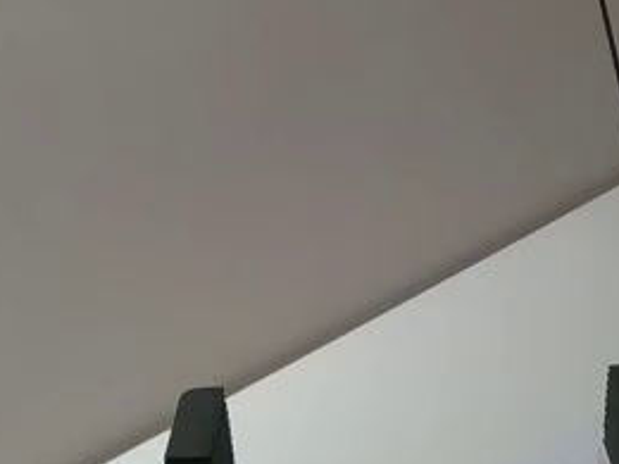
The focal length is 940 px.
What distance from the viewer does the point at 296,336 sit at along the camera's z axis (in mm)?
518

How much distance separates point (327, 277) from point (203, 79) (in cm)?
13.0

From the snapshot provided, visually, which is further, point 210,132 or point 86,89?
point 210,132

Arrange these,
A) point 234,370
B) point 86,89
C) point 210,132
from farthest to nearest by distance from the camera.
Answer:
point 234,370 > point 210,132 > point 86,89

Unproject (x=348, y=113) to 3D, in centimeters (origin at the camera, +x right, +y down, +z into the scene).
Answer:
(2.1, -6.4, 49.8)

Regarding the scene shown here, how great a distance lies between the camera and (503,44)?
52.9cm

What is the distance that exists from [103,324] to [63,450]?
2.48 inches

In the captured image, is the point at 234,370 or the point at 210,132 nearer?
the point at 210,132

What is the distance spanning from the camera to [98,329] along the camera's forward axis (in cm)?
47.0

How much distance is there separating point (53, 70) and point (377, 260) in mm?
204

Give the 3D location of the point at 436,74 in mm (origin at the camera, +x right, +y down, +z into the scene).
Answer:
(71, -88, 516)

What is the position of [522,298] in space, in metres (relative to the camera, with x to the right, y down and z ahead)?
(0.113, 0.035, 0.501)

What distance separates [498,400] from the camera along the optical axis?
0.432 metres

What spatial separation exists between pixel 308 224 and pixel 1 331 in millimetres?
159

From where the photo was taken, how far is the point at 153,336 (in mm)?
483

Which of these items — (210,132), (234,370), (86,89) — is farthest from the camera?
(234,370)

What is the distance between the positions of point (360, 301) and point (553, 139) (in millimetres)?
155

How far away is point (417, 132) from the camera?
1.703ft

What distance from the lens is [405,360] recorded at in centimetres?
48.0

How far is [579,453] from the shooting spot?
38.5cm

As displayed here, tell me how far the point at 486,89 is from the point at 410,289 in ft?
0.402

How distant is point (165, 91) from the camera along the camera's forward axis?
1.487ft
